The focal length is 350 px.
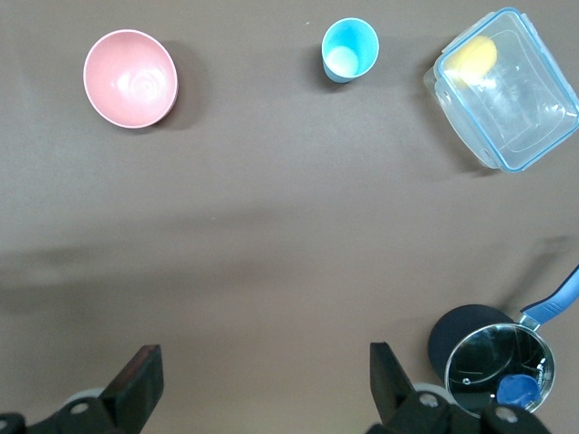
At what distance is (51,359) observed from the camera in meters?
0.637

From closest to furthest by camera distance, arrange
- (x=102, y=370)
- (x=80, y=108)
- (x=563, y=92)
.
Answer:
1. (x=563, y=92)
2. (x=80, y=108)
3. (x=102, y=370)

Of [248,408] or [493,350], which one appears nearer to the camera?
[493,350]

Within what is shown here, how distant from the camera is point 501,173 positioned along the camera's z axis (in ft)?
1.888

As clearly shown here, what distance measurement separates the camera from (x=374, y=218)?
58.9 centimetres

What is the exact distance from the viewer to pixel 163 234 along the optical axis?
23.53 inches

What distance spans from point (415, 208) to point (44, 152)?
0.620 metres

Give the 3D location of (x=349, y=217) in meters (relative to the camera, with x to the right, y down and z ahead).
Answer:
(0.100, 0.001, 0.589)

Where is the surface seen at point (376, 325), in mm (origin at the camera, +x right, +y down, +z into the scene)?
(153, 190, 618)

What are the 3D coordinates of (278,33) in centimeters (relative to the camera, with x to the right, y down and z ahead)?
(-1.7, -28.5, 54.6)

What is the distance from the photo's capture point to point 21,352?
634mm

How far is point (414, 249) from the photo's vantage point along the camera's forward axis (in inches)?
23.47

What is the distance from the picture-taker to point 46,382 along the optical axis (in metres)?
0.644

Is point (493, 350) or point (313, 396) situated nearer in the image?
point (493, 350)

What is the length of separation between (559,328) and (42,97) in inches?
37.72

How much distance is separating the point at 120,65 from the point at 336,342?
1.890ft

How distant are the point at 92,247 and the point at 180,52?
35.6 cm

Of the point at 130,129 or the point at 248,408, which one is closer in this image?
the point at 130,129

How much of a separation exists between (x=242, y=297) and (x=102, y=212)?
0.906 ft

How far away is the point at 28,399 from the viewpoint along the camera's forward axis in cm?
64.9

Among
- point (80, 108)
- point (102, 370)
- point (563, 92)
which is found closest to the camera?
point (563, 92)

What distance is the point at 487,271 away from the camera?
0.601m

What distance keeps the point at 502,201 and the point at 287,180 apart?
360mm
